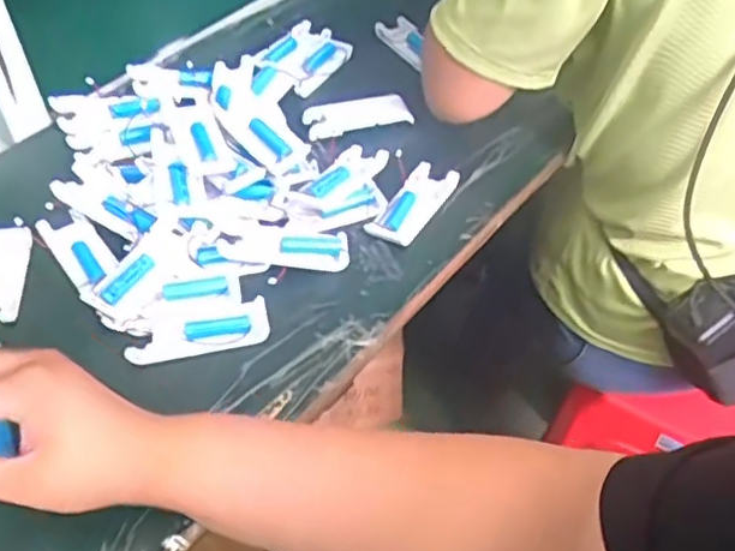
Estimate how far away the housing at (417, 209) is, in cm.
64.2
